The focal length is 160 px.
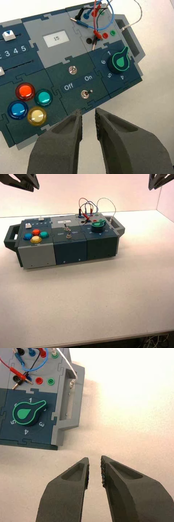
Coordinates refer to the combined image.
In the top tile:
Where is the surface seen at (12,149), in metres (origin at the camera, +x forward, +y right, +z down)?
(0.318, -0.157, 0.131)

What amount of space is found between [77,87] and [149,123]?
0.898 feet

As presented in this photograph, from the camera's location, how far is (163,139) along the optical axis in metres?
0.47

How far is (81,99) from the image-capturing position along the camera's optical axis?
307 mm

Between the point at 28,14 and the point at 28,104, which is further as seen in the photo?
the point at 28,14

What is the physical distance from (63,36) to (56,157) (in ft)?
0.95

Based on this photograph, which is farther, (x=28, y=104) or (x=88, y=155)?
(x=88, y=155)

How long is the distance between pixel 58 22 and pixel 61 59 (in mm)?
83

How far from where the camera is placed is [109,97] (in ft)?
1.09

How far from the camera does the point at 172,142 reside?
0.48 m

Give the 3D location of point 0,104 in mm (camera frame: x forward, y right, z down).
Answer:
(249, -142, 30)

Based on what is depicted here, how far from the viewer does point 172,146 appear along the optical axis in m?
0.48

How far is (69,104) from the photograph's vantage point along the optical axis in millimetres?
296

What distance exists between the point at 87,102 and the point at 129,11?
0.40 meters

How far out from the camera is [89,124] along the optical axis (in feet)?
1.30

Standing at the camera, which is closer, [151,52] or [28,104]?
[28,104]

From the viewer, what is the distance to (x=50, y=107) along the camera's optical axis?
281mm
